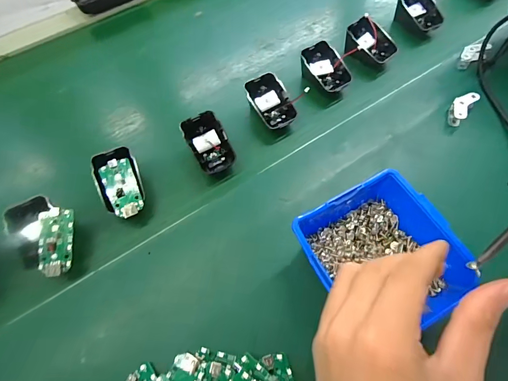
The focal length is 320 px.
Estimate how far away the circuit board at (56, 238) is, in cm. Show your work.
Endpoints: (56, 207), (54, 277)
True size: about 6.8 cm
Apparent size = sqrt((56 - 54)^2 + (277 - 207)^2) = 70 px
Depth = focal length * true size / apparent size = 320 * 6.8 / 70 = 31.1 cm
